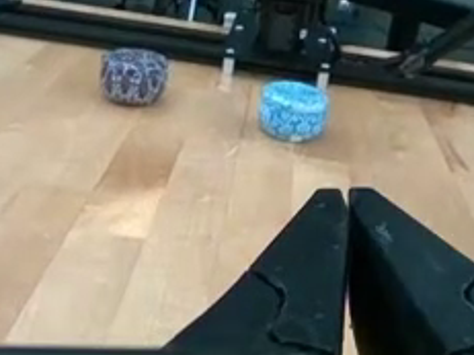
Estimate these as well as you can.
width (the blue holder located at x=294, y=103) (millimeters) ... 61
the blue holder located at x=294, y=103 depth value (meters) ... 0.594
